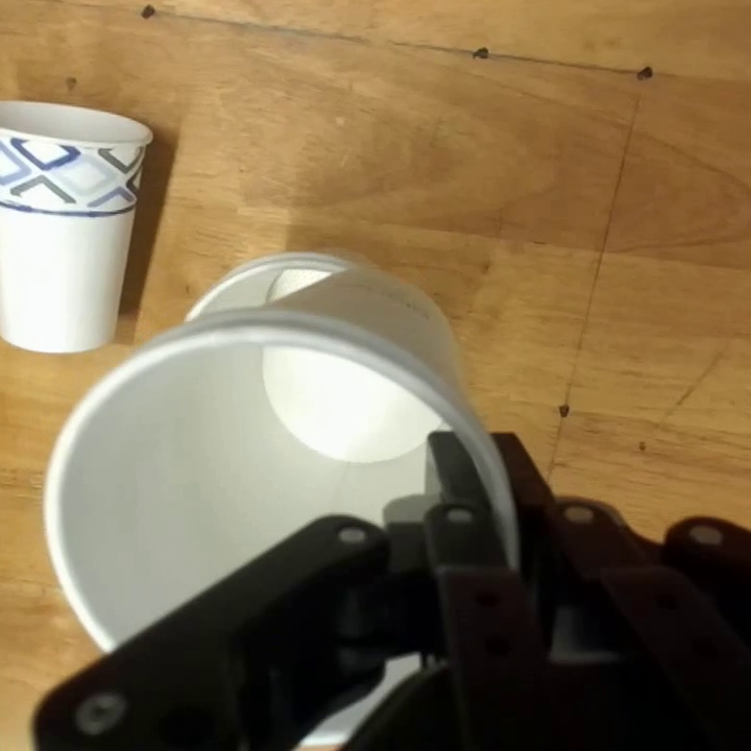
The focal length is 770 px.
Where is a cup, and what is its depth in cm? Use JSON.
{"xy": [53, 152], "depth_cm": 28.8}
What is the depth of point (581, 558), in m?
0.114
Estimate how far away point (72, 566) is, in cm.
15.5
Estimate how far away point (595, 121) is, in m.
0.332
